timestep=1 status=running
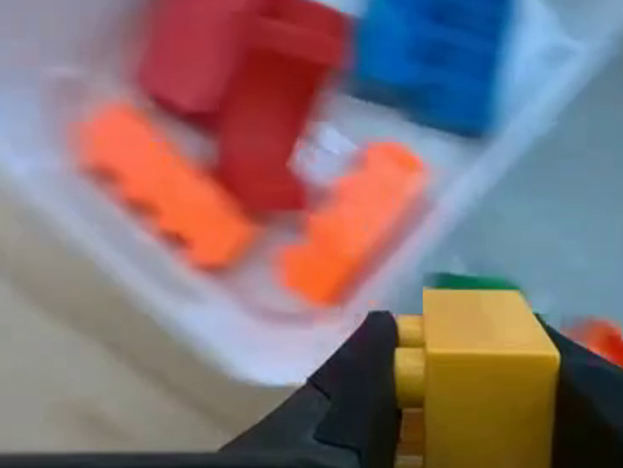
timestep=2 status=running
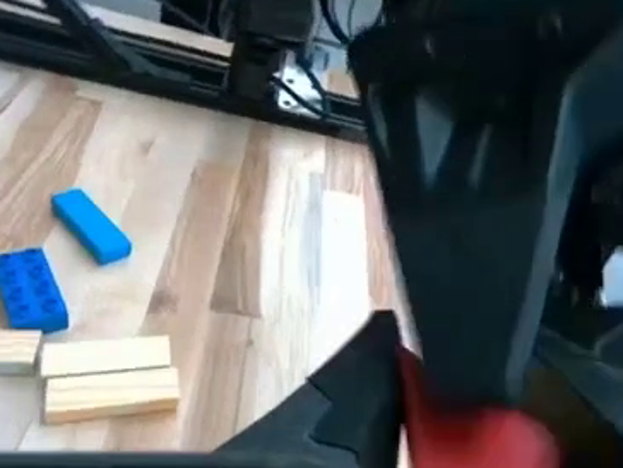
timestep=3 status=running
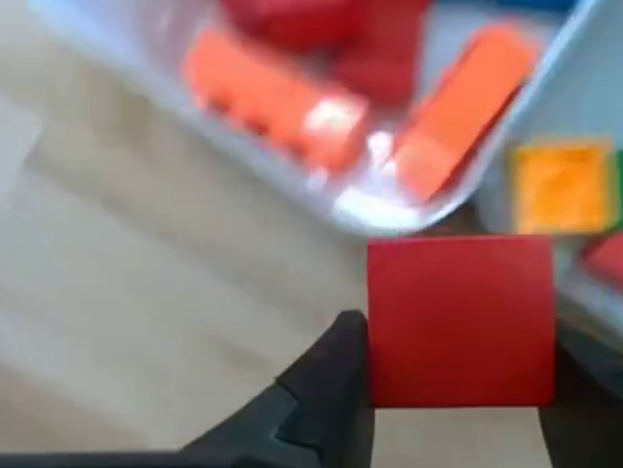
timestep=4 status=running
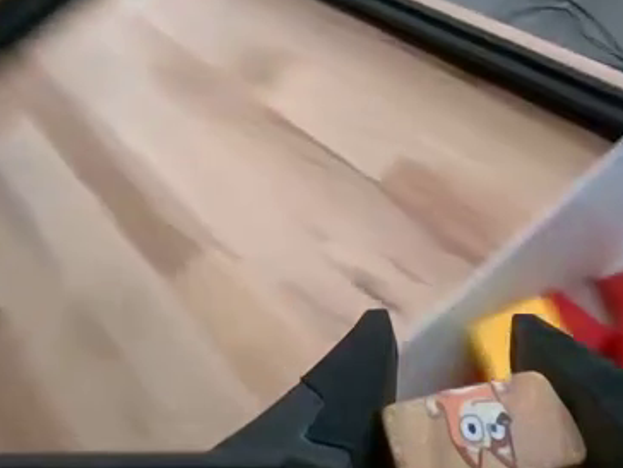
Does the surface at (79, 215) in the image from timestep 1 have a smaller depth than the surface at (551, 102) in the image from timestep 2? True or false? false
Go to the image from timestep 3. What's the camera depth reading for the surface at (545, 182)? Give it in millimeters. 191
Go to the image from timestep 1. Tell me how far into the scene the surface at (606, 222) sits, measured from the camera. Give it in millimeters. 230
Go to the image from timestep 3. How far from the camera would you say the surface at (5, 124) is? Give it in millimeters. 253
